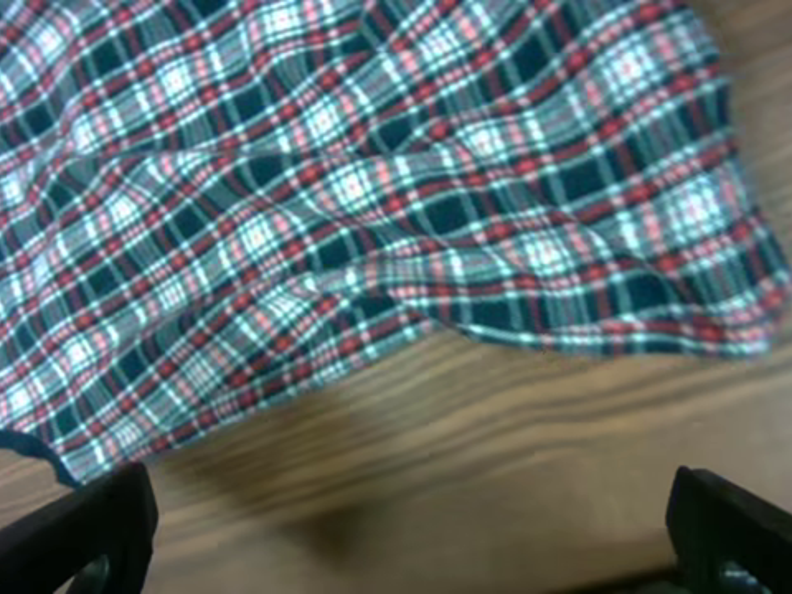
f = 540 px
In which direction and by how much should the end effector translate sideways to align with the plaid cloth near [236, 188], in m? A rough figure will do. Left: 0.12 metres.
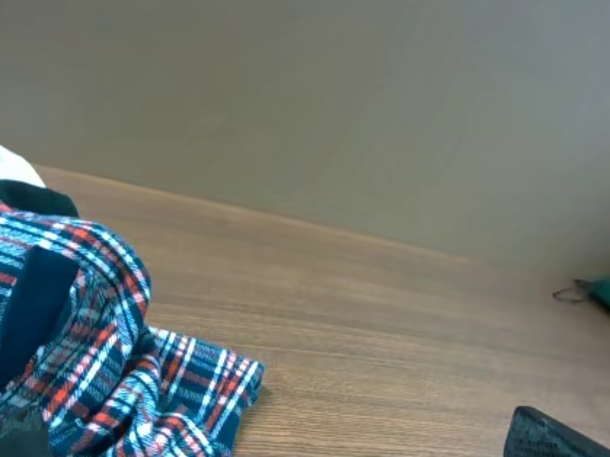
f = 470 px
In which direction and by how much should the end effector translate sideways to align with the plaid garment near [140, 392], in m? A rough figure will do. Left: 0.08 metres.
